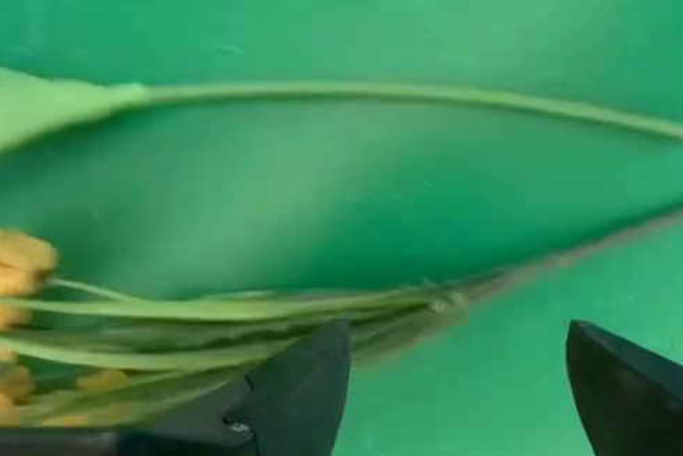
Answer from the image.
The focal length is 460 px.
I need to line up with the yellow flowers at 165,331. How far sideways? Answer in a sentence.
With respect to the gripper tips, the lateral displacement of the yellow flowers at 165,331 is 8.7 cm left.
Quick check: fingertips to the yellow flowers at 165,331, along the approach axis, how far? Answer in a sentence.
The forward offset of the yellow flowers at 165,331 from the gripper's fingertips along the gripper's axis is 3.1 cm.
